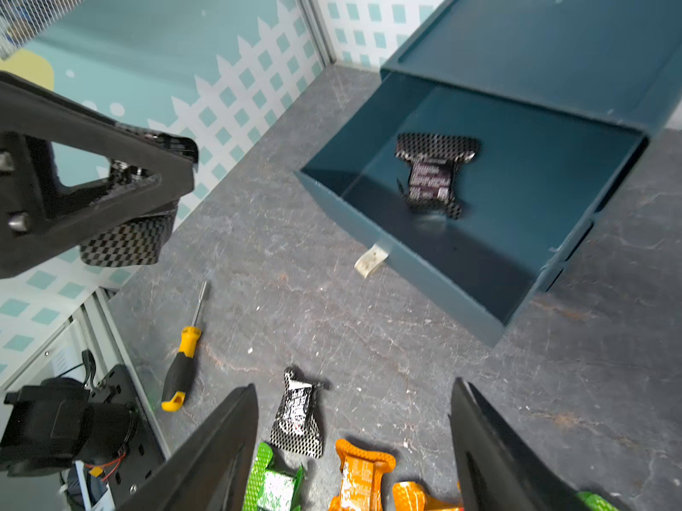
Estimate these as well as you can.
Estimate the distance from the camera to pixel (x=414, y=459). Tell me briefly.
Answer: 302 millimetres.
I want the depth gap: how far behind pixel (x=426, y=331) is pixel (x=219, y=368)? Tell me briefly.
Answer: 78 millimetres.
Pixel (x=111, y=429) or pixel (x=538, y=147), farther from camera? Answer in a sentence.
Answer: Pixel (x=111, y=429) lies farther out.
